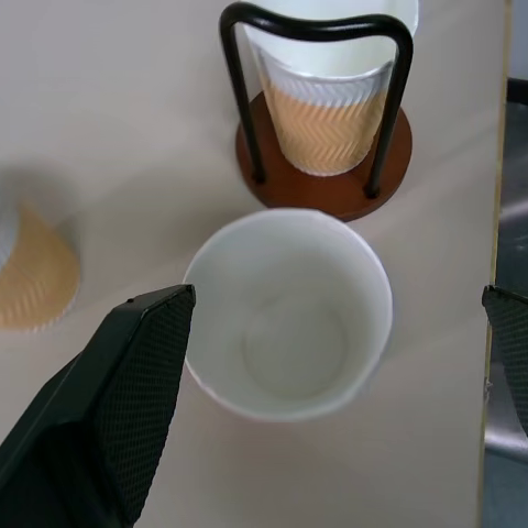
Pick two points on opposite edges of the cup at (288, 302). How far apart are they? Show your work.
Actual size ≈ 7.7 cm
Opposite edges: (287, 209), (290, 420)
Size in the image = √((290 - 287)² + (420 - 209)²) = 211 px
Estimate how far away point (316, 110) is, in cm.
19.3
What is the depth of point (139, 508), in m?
0.072
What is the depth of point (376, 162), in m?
0.219
